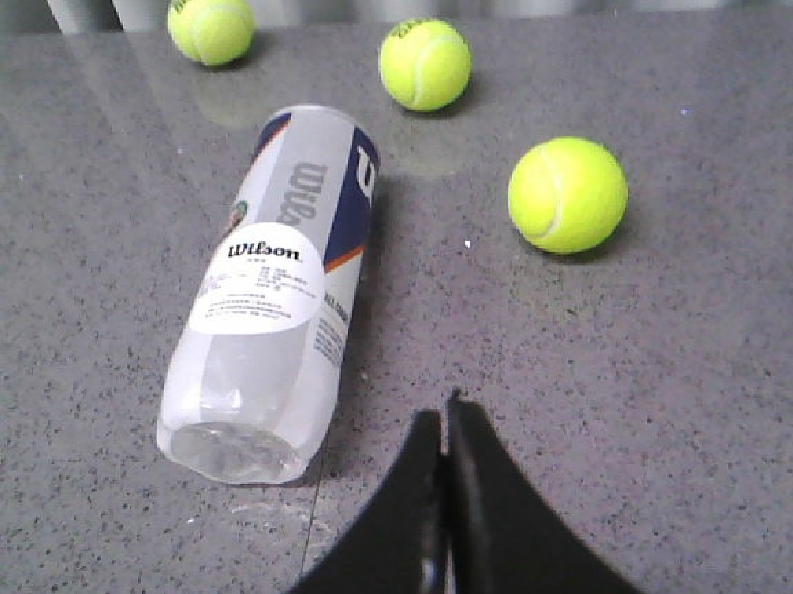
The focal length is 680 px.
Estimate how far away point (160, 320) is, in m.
0.39
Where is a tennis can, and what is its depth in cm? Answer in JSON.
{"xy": [276, 290], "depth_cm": 30.5}
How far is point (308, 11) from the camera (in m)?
0.64
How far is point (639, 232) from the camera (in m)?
0.41
